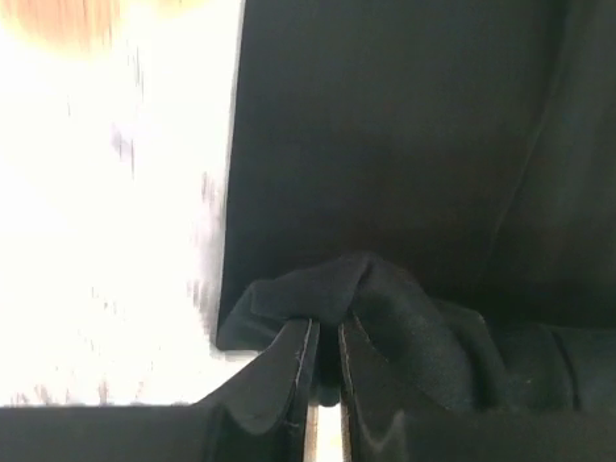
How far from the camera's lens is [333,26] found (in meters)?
0.179

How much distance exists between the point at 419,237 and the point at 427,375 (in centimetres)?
7.0

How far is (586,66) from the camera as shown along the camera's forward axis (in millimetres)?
198

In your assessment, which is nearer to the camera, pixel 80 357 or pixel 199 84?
pixel 199 84

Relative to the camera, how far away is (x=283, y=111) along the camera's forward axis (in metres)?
0.192

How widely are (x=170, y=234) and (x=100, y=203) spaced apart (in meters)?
0.029

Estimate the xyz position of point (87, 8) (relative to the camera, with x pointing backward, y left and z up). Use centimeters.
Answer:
(-16.8, 7.0, 7.0)

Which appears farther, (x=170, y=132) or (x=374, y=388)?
(x=170, y=132)

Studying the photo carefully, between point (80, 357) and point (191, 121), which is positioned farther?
point (80, 357)

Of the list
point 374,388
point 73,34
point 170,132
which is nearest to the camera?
point 374,388

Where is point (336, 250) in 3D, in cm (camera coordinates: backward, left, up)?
(-22.5, -1.3, -0.9)

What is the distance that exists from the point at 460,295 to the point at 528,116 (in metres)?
0.088

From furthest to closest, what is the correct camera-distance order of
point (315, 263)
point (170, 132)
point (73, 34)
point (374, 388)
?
point (315, 263)
point (170, 132)
point (73, 34)
point (374, 388)

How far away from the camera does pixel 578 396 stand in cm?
22.9

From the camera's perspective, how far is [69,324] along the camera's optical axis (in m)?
0.227

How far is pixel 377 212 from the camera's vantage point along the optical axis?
21.9 cm

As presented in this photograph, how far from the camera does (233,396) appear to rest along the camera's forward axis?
8.2 cm

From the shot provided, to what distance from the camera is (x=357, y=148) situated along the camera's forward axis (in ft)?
0.669

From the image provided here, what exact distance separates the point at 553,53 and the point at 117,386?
0.239 metres

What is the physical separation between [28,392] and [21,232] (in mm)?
88

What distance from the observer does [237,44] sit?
180mm

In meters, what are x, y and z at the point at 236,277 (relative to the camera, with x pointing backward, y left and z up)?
(-0.224, 0.031, -0.020)
